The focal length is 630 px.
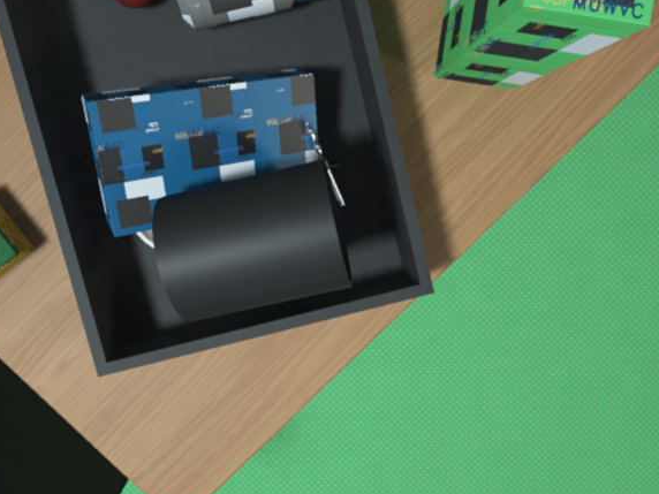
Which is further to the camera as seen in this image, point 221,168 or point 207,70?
point 207,70

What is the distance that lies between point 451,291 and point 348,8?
86.9 centimetres

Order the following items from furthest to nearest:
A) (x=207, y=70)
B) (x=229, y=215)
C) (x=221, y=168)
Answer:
(x=207, y=70), (x=221, y=168), (x=229, y=215)

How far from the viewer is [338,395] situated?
128.4cm

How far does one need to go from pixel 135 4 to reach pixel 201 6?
63 mm

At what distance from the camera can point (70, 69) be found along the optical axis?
0.514 meters

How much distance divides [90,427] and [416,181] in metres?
0.356

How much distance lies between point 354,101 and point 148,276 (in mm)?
230

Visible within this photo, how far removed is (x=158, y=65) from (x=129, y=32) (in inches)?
1.36

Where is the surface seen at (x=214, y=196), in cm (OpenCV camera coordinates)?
(-7.2, -3.2, 39.3)

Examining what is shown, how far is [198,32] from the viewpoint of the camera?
20.39 inches

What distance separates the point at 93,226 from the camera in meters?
0.513

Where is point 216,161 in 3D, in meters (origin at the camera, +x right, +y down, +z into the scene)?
(-0.082, -0.062, 0.453)

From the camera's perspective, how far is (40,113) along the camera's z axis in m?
0.456

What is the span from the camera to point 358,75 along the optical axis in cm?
52.2

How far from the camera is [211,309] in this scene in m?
0.401

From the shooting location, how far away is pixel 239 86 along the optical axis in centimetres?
44.2

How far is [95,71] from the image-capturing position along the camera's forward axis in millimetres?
515

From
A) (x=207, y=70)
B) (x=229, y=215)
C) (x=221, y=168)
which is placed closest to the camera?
(x=229, y=215)

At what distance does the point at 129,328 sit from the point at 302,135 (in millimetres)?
225

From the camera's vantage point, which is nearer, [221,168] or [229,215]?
[229,215]

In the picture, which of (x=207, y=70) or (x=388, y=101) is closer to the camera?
(x=388, y=101)

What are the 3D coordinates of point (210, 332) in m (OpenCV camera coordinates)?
(-0.093, 0.066, 0.487)
